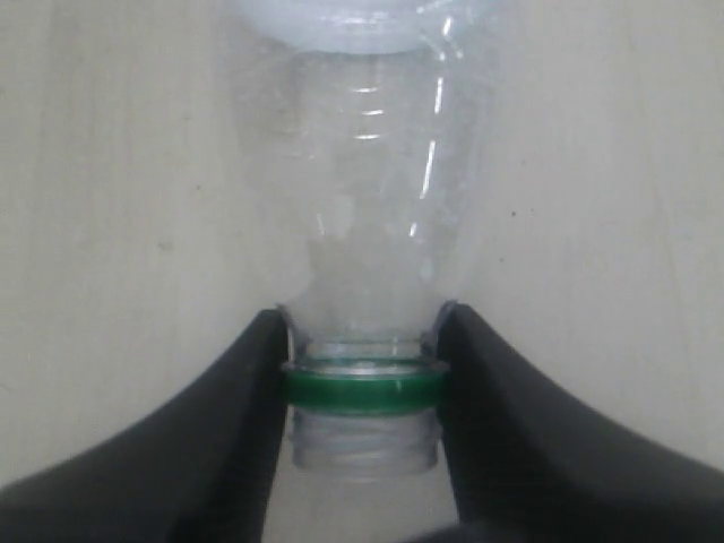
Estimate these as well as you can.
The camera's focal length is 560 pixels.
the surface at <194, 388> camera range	89 millimetres
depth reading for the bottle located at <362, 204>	139 millimetres
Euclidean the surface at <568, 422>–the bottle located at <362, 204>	77 millimetres
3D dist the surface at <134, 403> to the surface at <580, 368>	113 millimetres
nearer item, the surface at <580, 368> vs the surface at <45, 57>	the surface at <580, 368>
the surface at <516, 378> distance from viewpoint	89 millimetres
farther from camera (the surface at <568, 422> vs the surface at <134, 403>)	the surface at <134, 403>
